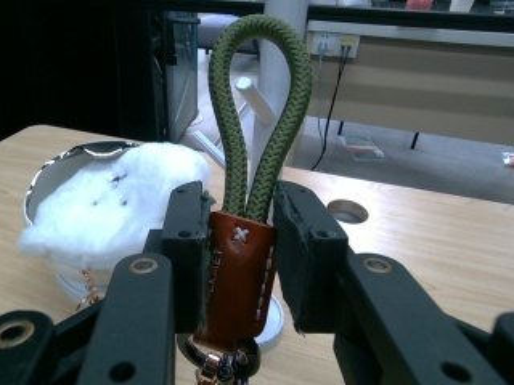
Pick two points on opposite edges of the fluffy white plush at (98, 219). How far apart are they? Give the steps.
True size: about 12.9 cm
Endpoints: (53, 262), (178, 144)
Size in the image = sqrt((178 - 53)^2 + (262 - 144)^2) = 172 px
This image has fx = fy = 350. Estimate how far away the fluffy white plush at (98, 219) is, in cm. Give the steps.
Depth = focal length * true size / size in the image = 350 * 12.9 / 172 = 26.2 cm
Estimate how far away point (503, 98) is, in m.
1.250
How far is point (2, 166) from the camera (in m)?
0.511
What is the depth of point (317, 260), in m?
0.073
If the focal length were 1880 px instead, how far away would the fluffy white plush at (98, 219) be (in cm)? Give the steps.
Depth = focal length * true size / size in the image = 1880 * 12.9 / 172 = 141.0 cm
